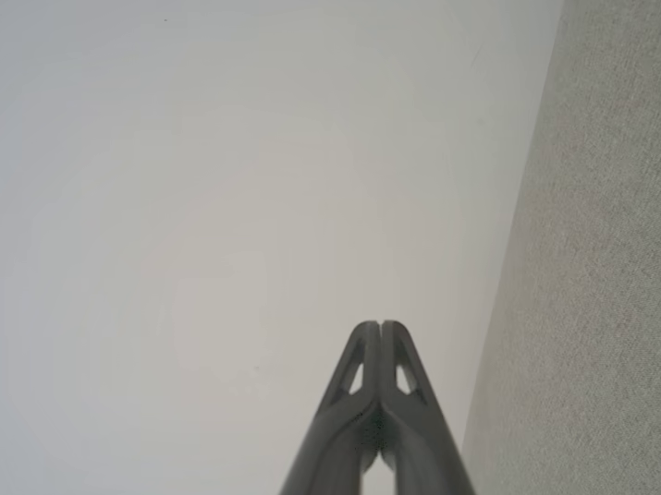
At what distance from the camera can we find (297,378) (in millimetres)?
668

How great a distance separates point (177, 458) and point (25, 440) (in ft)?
0.728

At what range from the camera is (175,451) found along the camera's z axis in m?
0.739

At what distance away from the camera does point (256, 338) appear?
0.638 metres

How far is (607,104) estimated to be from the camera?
0.732ft

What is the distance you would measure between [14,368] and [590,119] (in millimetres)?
749

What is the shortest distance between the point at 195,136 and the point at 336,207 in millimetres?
177

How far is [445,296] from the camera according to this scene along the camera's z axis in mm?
604

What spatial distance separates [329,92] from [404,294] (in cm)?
26.9

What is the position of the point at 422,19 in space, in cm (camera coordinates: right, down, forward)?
(9.9, -24.7, 48.7)

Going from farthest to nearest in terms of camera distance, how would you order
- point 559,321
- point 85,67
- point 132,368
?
point 132,368 > point 85,67 > point 559,321

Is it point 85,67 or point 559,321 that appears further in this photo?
point 85,67

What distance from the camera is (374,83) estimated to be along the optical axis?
506 mm

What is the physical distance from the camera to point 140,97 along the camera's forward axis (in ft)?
1.672

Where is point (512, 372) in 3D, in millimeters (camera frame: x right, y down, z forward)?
(153, 106, 370)

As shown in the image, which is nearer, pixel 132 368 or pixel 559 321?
pixel 559 321

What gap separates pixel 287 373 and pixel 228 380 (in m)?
0.085

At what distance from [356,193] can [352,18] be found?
0.189 meters

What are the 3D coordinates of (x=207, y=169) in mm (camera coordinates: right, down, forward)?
(-140, -90, 541)

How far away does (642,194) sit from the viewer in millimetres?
190

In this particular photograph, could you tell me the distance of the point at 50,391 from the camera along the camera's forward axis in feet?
2.213

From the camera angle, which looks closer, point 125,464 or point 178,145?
point 178,145

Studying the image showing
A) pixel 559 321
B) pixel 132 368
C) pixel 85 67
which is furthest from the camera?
pixel 132 368
